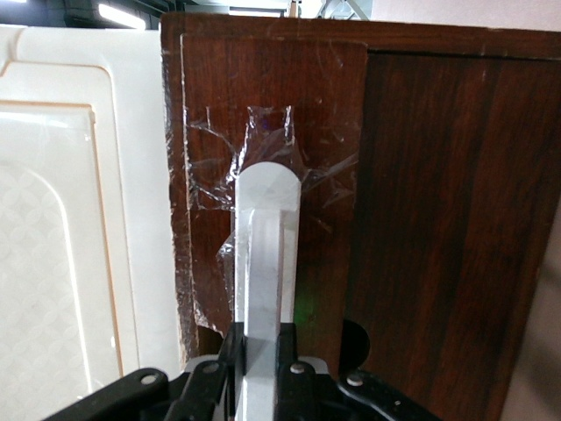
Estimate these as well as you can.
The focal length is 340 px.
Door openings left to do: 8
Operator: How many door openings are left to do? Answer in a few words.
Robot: 8 door openings
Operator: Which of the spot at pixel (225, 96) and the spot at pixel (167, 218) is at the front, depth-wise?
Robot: the spot at pixel (225, 96)
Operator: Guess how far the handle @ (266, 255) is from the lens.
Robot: approx. 14 cm
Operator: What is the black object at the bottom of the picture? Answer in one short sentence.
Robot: It is a black gripper.
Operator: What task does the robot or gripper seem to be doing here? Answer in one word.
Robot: Opening
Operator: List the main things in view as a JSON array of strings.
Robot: ["dark wood-grain panel", "pale handle", "clear tape", "black gripper", "white panel"]
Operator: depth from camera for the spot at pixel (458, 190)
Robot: approx. 18 cm
